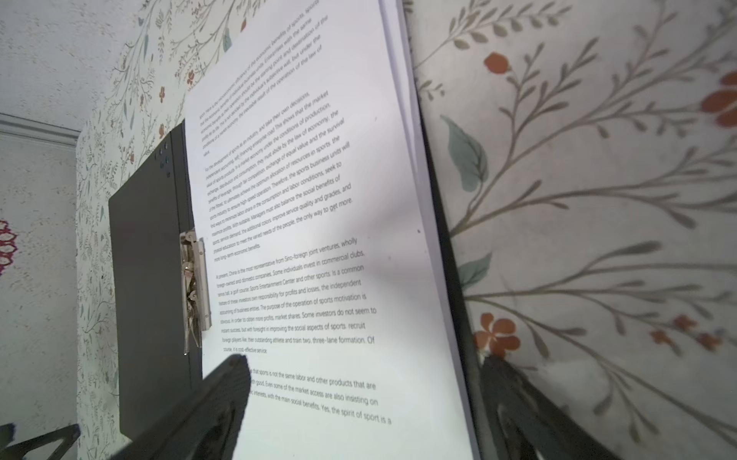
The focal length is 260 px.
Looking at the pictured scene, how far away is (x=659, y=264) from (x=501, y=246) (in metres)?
0.041

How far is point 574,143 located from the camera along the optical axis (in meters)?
0.084

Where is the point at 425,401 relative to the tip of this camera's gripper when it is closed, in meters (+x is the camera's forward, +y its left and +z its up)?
(0.014, -0.026, -0.020)

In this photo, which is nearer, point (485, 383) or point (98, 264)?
point (485, 383)

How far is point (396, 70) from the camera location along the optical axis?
119mm

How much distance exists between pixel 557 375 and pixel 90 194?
0.724 metres

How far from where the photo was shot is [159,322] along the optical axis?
272 mm

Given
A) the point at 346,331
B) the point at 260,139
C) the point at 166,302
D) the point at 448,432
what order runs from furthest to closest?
the point at 166,302 → the point at 260,139 → the point at 346,331 → the point at 448,432

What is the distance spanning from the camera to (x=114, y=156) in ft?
1.310

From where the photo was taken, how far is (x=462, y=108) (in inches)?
4.13

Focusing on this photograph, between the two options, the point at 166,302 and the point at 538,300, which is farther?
the point at 166,302

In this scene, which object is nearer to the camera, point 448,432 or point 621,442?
point 621,442

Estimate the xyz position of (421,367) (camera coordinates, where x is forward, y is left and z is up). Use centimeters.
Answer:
(11.0, -2.4, -5.7)

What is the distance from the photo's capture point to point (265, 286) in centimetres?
17.0

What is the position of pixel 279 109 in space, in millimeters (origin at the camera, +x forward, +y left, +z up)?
(165, 56, 69)

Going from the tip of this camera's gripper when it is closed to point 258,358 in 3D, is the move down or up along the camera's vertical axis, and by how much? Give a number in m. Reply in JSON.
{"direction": "down", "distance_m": 0.035}

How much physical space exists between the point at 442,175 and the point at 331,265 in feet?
0.233

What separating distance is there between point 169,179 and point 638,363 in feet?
1.163

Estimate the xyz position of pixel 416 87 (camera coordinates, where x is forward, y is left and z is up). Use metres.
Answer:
(0.116, -0.023, 0.058)

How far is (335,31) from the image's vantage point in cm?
14.0

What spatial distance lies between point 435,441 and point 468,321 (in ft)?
0.162

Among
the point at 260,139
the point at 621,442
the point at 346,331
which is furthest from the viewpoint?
the point at 260,139

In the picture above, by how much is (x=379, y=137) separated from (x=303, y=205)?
2.31 inches

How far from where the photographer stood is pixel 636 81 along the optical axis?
0.251ft

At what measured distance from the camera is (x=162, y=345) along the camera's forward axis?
26.5 centimetres

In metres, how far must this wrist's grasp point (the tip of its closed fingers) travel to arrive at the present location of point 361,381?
0.038

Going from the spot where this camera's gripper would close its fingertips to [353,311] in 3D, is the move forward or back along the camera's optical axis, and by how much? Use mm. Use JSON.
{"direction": "forward", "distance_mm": 35}
